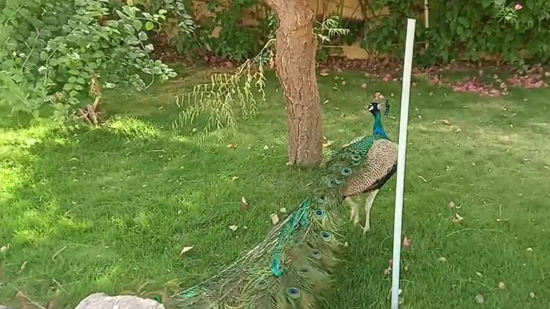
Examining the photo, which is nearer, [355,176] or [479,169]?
[355,176]

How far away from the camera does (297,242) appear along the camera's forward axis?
2.22 m

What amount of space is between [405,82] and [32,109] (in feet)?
6.19

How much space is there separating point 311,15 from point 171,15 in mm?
3078

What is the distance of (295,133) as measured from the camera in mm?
3392

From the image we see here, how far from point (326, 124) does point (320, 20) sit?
1.85m

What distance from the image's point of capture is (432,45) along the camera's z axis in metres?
5.36

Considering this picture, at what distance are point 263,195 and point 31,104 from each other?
3.92ft

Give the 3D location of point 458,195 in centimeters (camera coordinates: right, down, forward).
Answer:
(92, 21, 312)

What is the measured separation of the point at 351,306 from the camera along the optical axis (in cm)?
231

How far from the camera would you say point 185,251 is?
2689 mm

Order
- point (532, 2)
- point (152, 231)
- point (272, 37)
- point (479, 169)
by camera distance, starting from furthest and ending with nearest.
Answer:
point (532, 2) > point (272, 37) > point (479, 169) > point (152, 231)

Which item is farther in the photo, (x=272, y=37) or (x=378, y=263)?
(x=272, y=37)

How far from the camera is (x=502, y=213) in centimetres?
293

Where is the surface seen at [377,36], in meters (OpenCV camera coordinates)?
(0.89, -1.02, 5.43)

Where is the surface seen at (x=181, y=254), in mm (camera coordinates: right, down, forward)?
(-392, 420, 2678)

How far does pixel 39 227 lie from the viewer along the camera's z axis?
9.71 ft

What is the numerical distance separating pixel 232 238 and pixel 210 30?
3.38 meters

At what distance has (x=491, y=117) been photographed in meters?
4.29

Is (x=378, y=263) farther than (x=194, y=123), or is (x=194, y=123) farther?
(x=194, y=123)

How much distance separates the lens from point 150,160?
12.0 feet

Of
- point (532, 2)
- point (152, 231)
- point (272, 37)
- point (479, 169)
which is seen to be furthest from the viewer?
point (532, 2)

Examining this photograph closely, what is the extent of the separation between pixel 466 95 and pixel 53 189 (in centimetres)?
307
